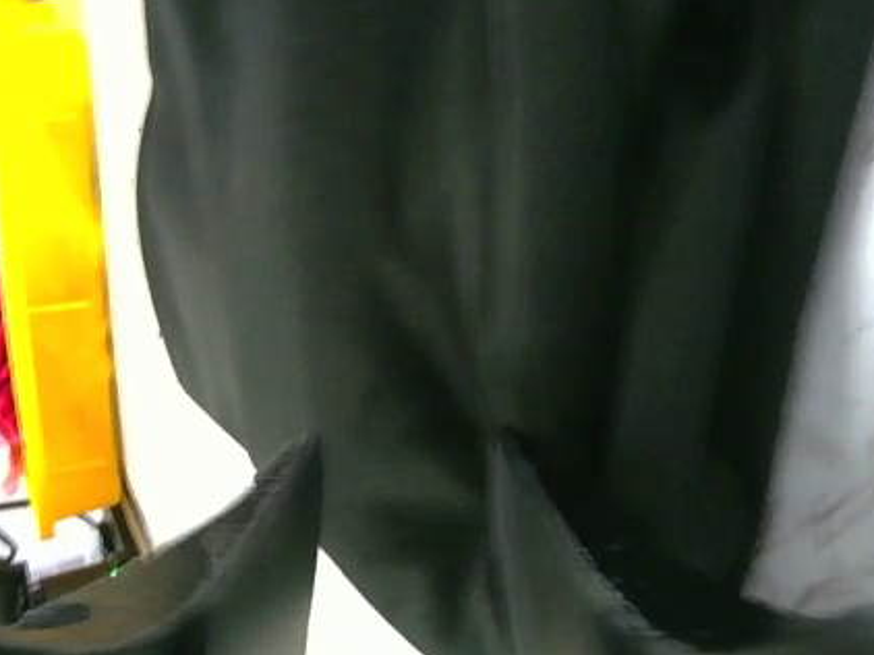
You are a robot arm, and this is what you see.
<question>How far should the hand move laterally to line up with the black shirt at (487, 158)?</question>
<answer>Right 1.3 cm</answer>
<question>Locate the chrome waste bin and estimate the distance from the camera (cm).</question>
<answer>Not in view</answer>
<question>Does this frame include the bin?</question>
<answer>Yes</answer>
